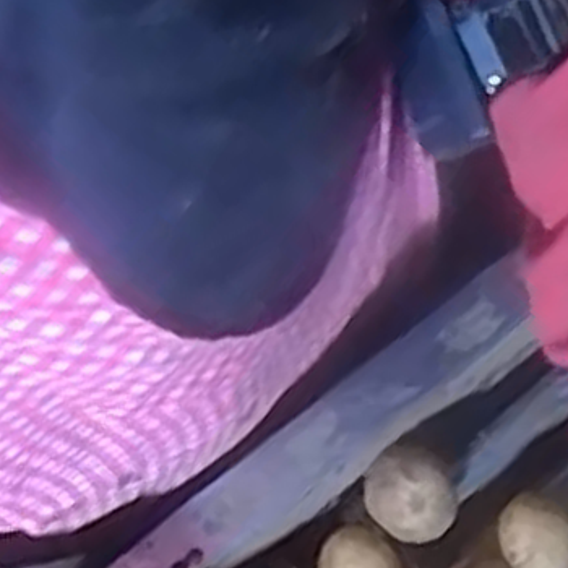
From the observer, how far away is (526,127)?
0.370 metres

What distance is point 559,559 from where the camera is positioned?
0.446 m

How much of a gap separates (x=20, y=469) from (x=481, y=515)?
212 millimetres

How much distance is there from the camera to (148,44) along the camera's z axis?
177 mm

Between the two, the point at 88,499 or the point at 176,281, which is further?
the point at 88,499

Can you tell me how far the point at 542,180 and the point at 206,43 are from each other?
21.4cm

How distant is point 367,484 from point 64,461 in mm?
149

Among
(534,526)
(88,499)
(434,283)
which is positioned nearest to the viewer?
(88,499)

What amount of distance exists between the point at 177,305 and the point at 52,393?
51 mm

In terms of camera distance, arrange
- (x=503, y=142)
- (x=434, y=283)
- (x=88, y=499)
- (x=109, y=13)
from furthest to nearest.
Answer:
(x=434, y=283) > (x=503, y=142) > (x=88, y=499) > (x=109, y=13)

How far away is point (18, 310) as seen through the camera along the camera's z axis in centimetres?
21.0

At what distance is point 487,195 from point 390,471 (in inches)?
10.77

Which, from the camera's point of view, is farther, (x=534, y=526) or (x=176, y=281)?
(x=534, y=526)

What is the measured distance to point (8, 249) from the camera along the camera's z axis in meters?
0.192

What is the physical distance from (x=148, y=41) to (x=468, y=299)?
28.6 cm

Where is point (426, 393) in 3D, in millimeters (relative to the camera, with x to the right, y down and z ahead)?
(53, 41, 437)

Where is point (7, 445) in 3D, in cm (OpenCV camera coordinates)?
(-6.3, 3.7, 28.0)

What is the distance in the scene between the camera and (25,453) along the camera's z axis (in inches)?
11.48

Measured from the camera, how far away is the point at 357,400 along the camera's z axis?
427mm

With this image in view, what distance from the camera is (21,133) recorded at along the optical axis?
17.2cm

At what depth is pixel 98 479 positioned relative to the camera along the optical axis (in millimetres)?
341

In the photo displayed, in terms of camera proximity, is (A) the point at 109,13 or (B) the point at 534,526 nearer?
(A) the point at 109,13

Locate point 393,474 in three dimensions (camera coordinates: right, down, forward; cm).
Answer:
(4.0, 6.9, 42.8)
